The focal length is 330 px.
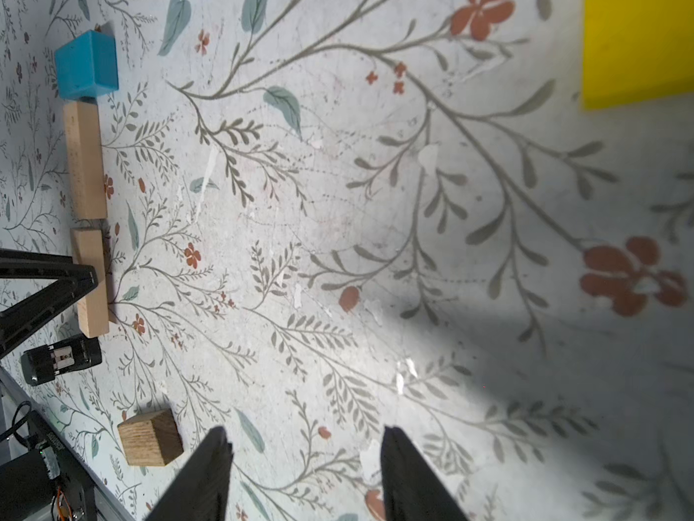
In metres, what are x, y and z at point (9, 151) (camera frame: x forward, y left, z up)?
(0.339, 0.390, 0.118)

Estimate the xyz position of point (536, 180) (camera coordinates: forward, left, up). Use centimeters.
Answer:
(10.0, -5.2, 2.1)

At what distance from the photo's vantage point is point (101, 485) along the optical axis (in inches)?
12.51

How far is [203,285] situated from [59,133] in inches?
8.49

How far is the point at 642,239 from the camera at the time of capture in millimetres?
91

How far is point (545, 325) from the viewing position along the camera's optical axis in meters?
0.104

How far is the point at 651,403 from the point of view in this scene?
95 mm

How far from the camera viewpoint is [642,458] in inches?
3.86

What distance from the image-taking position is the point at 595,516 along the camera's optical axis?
0.105 meters

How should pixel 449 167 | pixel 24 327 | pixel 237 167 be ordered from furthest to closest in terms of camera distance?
pixel 24 327 > pixel 237 167 > pixel 449 167

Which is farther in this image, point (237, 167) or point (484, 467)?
point (237, 167)

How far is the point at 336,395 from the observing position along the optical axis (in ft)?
0.481

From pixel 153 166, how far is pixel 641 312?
8.99 inches

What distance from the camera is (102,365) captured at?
276 millimetres

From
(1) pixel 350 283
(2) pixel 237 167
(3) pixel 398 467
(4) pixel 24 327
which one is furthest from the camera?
(4) pixel 24 327

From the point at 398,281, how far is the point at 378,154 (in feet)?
0.141

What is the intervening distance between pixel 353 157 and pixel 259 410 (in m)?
0.130

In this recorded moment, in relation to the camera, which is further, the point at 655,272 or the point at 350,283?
the point at 350,283

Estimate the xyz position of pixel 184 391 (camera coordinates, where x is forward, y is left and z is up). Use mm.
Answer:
(210, 108, -80)

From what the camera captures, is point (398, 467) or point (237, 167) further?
point (237, 167)

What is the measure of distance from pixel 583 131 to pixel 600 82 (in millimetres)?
17

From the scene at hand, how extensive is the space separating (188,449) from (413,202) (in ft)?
0.702

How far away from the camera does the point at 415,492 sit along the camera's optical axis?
72 mm
